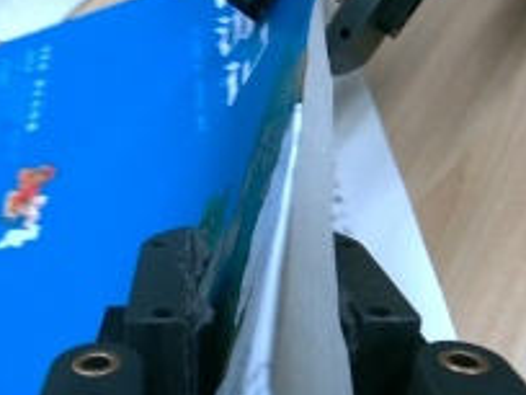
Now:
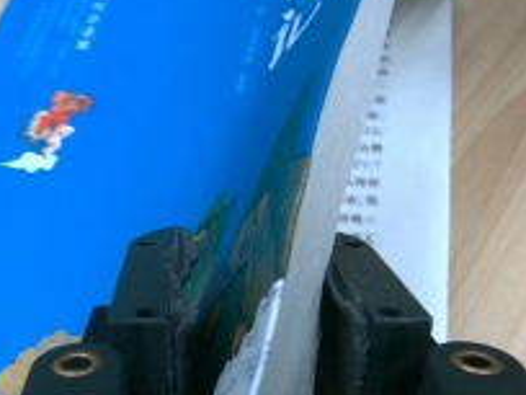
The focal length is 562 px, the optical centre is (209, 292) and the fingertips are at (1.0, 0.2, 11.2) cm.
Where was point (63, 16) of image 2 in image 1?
[8, 107]
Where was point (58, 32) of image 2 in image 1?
[7, 120]
